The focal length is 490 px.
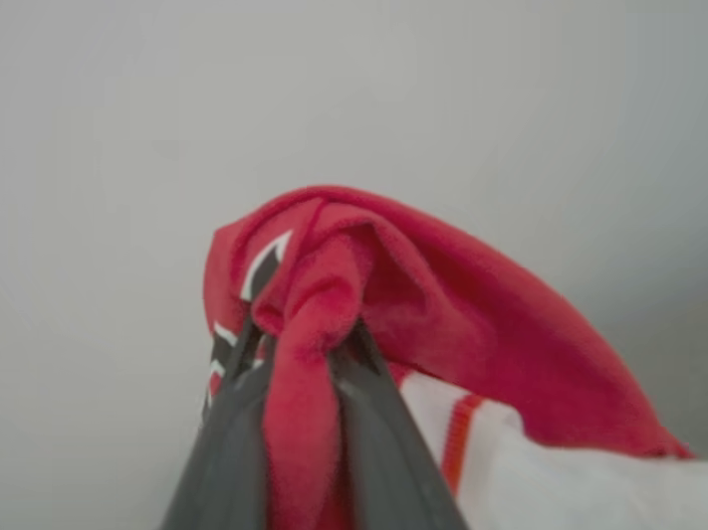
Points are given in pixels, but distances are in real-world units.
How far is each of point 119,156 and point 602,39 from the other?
43.3 centimetres

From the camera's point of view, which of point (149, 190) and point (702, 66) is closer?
point (149, 190)

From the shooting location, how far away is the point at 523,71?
43.3 centimetres

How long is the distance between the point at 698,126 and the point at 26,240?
658mm

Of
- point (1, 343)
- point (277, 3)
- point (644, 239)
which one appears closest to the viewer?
point (277, 3)

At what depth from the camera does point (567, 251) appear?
556 millimetres

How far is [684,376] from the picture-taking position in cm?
45.7

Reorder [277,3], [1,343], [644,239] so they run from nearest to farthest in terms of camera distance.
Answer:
1. [277,3]
2. [1,343]
3. [644,239]

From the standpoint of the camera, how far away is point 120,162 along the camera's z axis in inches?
14.90

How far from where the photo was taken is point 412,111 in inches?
16.68

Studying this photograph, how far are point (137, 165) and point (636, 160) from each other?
1.602ft

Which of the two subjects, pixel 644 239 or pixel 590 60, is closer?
pixel 590 60

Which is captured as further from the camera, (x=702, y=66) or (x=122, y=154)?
(x=702, y=66)

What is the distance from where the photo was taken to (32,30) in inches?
12.39

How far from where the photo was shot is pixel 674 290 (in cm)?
63.7

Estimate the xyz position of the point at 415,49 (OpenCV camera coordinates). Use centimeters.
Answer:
(5.1, -17.9, 39.6)

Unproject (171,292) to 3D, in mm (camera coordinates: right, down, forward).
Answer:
(-172, 27, 447)

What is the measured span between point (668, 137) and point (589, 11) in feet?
0.573

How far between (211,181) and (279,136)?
7.0 cm

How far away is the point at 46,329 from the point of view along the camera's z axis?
42.1cm

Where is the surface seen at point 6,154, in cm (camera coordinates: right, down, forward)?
(-27.4, -8.7, 35.1)

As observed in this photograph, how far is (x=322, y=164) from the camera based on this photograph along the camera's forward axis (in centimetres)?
42.5

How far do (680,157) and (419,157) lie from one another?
29.6cm
